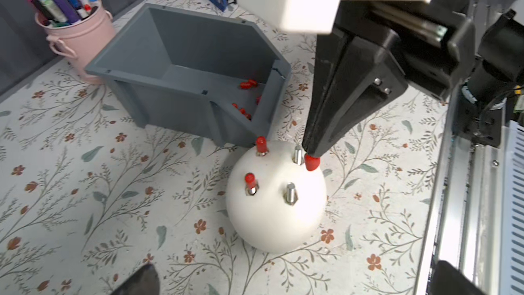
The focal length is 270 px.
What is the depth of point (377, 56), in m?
0.136
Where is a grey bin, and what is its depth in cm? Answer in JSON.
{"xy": [173, 65], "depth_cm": 52.9}
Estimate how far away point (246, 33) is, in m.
0.427
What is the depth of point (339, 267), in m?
0.338
